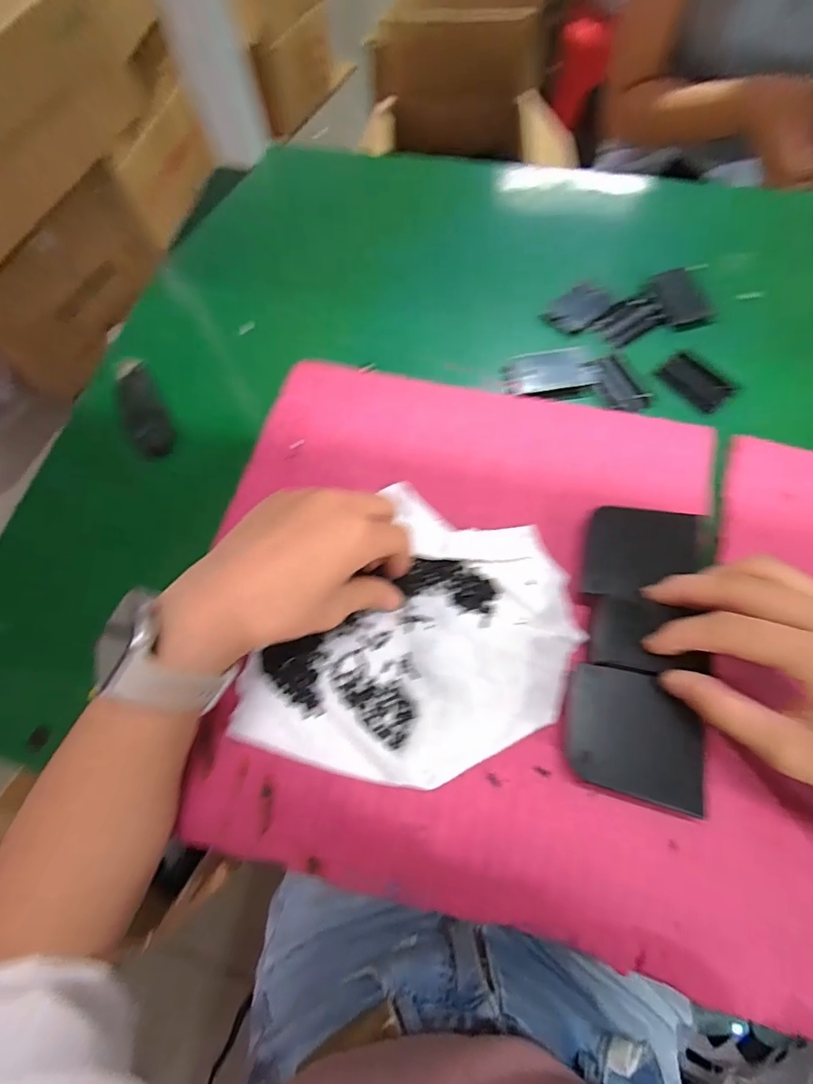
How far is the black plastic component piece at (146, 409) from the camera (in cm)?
38.2
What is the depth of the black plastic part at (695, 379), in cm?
36.7
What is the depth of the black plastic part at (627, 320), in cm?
39.1
